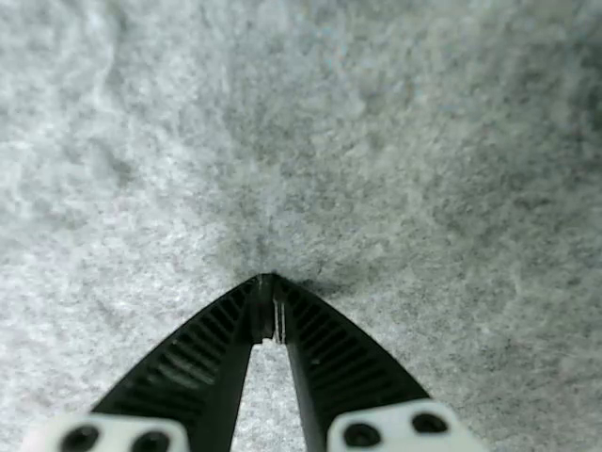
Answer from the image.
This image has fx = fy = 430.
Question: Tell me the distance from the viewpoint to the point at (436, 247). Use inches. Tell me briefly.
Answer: The range from the camera to the point at (436, 247) is 5 inches.

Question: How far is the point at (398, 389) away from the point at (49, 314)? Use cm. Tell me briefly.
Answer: The estimated distance from the point at (49, 314) to the point at (398, 389) is 12 centimeters.

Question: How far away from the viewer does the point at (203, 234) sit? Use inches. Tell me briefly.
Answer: The z-distance from the camera to the point at (203, 234) is 5 inches.

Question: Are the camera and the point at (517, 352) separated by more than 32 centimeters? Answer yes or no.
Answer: No

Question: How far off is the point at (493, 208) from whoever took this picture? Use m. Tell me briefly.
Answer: The range from the camera to the point at (493, 208) is 0.13 meters.

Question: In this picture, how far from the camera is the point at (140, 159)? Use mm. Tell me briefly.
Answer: Relative to the camera, the point at (140, 159) sits at a depth of 116 millimeters.

